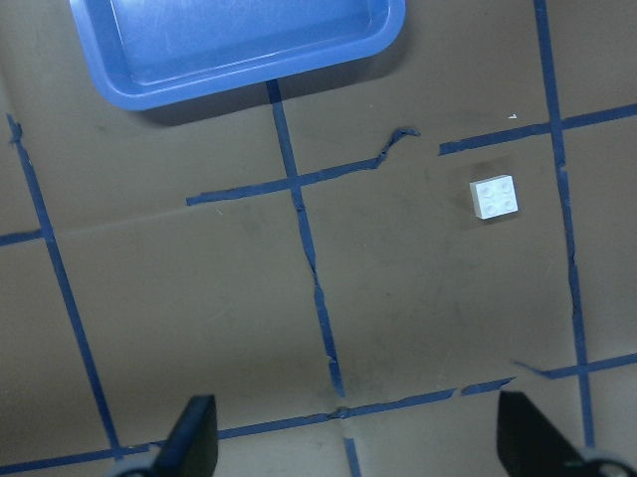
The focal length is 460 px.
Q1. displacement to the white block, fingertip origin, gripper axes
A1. right 5.5 inches, up 2.7 inches, forward 10.0 inches

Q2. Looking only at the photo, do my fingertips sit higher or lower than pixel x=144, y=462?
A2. higher

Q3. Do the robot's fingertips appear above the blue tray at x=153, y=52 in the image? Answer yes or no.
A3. no

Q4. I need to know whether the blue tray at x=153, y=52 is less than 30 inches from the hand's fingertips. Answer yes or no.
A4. yes

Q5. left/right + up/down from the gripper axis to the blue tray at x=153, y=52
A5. left 6.3 inches, up 7.6 inches

